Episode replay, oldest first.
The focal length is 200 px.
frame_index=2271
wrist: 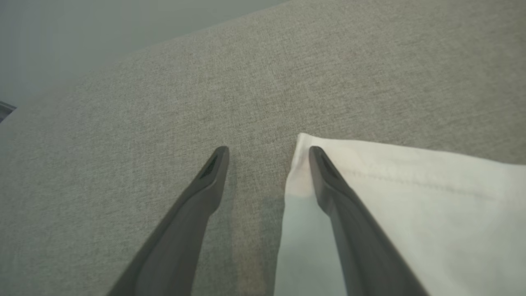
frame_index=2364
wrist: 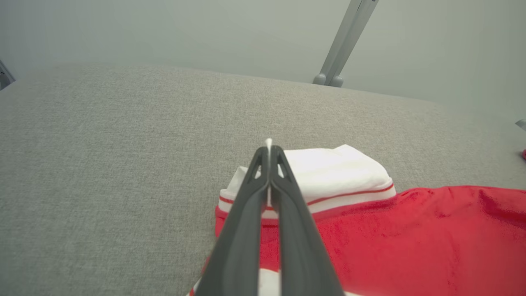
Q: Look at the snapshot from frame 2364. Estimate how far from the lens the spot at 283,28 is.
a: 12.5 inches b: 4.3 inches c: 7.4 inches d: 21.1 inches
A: d: 21.1 inches
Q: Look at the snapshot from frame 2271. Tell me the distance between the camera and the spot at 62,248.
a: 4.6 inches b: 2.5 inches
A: a: 4.6 inches
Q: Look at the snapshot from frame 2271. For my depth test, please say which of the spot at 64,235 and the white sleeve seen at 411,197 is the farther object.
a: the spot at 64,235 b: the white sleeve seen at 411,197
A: a: the spot at 64,235
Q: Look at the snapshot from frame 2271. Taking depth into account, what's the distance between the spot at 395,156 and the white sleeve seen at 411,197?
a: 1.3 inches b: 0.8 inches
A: b: 0.8 inches
